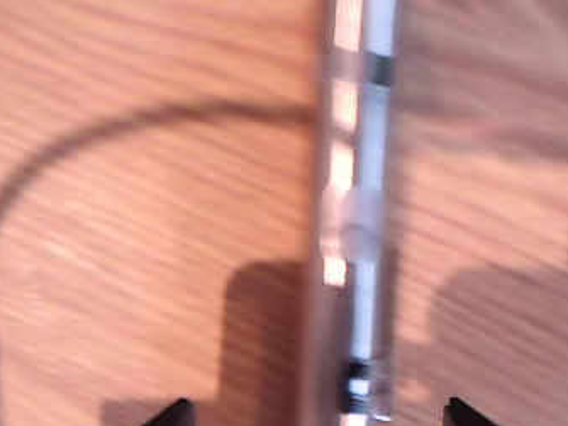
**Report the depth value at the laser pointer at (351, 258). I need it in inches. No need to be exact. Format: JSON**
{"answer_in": 6}

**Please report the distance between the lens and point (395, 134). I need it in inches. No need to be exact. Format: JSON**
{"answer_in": 6}

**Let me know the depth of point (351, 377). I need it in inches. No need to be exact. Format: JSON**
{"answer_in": 6}

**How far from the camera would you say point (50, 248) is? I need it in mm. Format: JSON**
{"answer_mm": 160}

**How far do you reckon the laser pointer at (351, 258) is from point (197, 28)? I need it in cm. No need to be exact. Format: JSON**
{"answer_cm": 6}

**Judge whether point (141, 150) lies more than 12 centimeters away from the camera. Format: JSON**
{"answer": true}

